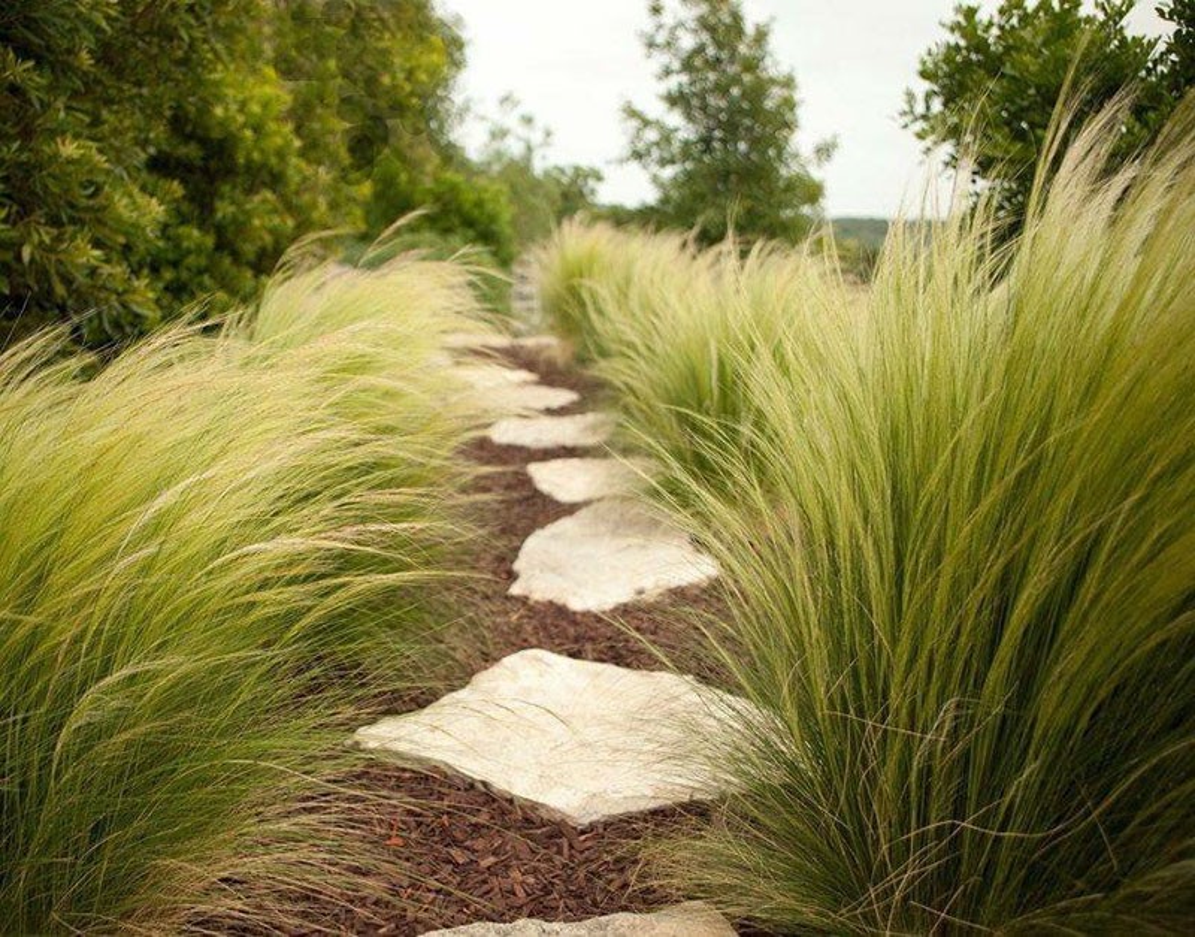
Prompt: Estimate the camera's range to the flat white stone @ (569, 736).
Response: 1.83 m

